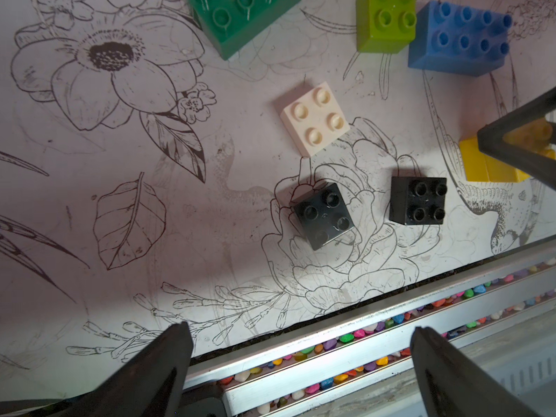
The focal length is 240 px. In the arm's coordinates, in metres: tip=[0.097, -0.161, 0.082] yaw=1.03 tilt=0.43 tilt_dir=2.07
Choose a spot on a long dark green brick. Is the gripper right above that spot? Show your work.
Long dark green brick: pixel (240, 22)
Where the gripper would land: (279, 270)
Gap right in the picture ≈ -0.022 m
Gap up in the picture ≈ 0.142 m
Picture right, in the arm's axes = (cos(yaw), sin(yaw)) = (cos(1.03), sin(1.03)) = (0.515, 0.857)
Picture up, in the arm's axes = (-sin(yaw), cos(yaw)) = (-0.857, 0.515)
Move = gap right * picture right + gap up * picture up = -0.022 * (0.515, 0.857) + 0.142 * (-0.857, 0.515) = (-0.133, 0.054) m
Target = tip + move = (0.097, -0.161) + (-0.133, 0.054) = (-0.036, -0.107) m
Distance to move = sqrt((-0.133)^2 + 0.054^2) = 0.144 m
Lined up (within 0.02 m)? 0.144 >= 0.02, so no
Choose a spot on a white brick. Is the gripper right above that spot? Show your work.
White brick: pixel (314, 119)
Where the gripper would land: (279, 270)
Gap right in the picture ≈ 0.020 m
Gap up in the picture ≈ 0.096 m
Picture right, in the arm's axes = (cos(yaw), sin(yaw)) = (cos(1.03), sin(1.03)) = (0.515, 0.857)
Picture up, in the arm's axes = (-sin(yaw), cos(yaw)) = (-0.857, 0.515)
Move = gap right * picture right + gap up * picture up = 0.020 * (0.515, 0.857) + 0.096 * (-0.857, 0.515) = (-0.072, 0.067) m
Target = tip + move = (0.097, -0.161) + (-0.072, 0.067) = (0.025, -0.094) m
Distance to move = sqrt((-0.072)^2 + 0.067^2) = 0.098 m
Lined up (within 0.02 m)? 0.098 >= 0.02, so no
